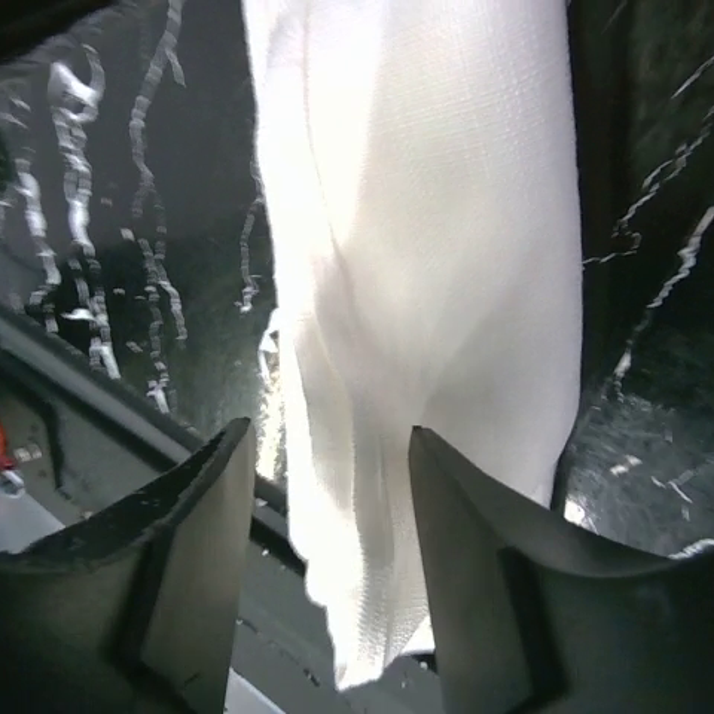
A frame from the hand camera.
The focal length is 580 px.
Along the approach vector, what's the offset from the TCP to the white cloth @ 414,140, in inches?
1.5
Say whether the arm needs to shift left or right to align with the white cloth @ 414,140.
right
